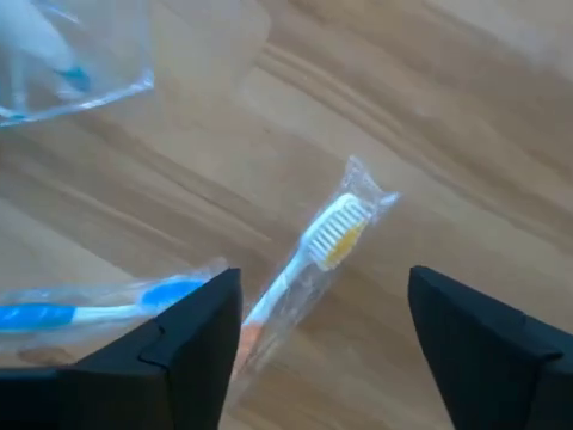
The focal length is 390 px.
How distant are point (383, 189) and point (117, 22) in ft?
0.438

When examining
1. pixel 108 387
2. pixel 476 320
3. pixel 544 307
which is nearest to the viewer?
pixel 108 387

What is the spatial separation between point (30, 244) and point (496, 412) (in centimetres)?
18.1

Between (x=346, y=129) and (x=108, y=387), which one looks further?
(x=346, y=129)

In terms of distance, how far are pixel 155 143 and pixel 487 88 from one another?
0.455 feet

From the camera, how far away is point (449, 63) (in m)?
0.154

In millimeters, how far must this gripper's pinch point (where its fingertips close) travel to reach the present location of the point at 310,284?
50

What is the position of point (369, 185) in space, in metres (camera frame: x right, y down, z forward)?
(0.034, -0.012, 0.157)

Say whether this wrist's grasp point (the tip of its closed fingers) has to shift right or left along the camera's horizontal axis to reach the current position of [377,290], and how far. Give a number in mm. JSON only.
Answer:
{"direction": "right", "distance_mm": 24}

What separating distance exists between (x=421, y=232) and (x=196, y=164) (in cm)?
9.7

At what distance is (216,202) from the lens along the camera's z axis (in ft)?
0.531

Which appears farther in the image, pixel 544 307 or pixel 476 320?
pixel 544 307

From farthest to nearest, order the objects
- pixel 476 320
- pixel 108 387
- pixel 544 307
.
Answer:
pixel 544 307
pixel 476 320
pixel 108 387

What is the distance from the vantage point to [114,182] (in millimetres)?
166

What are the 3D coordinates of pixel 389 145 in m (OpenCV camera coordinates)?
(0.042, -0.028, 0.156)

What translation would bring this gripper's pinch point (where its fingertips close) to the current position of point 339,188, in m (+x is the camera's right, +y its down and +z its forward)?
(0.009, -0.029, 0.049)

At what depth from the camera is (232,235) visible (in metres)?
0.161

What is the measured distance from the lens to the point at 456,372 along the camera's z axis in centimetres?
8.1

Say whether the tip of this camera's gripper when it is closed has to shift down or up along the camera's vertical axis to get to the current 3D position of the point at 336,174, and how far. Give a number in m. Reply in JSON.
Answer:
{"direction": "up", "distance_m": 0.035}

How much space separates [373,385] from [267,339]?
0.047 m

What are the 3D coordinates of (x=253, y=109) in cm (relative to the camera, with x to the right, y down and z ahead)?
(-1.4, -4.4, 16.1)

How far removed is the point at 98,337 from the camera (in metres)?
0.160

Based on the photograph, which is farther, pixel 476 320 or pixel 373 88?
pixel 373 88

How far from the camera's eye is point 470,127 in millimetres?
153

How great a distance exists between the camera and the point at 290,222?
159 mm

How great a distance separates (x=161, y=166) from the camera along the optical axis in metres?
0.164

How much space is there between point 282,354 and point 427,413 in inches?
2.51
